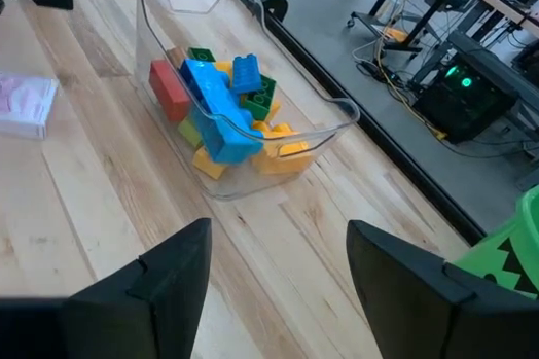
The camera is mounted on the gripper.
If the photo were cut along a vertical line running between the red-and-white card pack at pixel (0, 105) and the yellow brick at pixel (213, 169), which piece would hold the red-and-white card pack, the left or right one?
Left
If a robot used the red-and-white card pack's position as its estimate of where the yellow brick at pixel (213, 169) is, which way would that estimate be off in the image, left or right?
Left
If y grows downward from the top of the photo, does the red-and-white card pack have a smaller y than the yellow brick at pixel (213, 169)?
Yes
